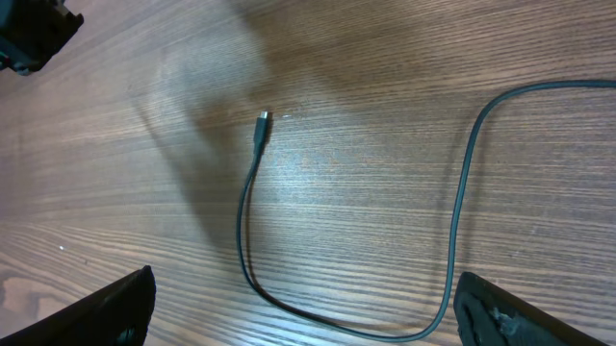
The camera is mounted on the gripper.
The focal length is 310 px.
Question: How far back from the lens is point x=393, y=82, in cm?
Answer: 23.8

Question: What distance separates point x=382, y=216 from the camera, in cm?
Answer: 23.8

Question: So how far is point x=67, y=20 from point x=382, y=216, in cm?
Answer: 26.5

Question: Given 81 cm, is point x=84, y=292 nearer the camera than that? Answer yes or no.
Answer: Yes

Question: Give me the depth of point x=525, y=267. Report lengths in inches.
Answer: 7.7

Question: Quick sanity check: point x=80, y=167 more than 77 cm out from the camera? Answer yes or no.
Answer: No

